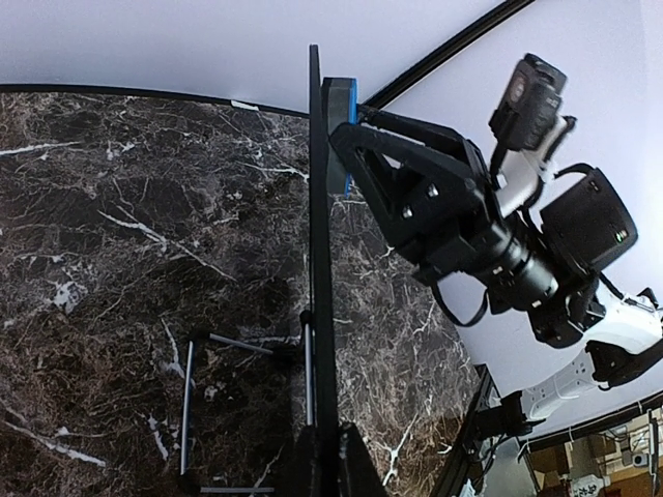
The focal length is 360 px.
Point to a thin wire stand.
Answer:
(188, 405)

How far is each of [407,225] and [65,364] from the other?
10.81 inches

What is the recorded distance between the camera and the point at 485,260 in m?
0.22

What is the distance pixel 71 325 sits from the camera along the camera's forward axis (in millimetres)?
238

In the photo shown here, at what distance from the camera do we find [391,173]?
0.22 meters

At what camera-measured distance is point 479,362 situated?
828mm

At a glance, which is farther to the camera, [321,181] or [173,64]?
[173,64]

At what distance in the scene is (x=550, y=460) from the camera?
1.66 m

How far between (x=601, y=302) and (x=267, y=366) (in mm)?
351

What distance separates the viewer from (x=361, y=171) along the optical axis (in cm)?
20.0

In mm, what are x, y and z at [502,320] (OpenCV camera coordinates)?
(440, 172, 779)

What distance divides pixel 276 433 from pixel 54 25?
1.638 ft

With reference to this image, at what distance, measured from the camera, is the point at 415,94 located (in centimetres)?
81.1

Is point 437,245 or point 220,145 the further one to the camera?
point 220,145

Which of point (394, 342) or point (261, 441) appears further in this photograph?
point (394, 342)

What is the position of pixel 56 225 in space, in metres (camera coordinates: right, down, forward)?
(-0.242, -0.022, 0.260)

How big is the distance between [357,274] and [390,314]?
9.1 cm

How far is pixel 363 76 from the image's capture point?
0.72 metres
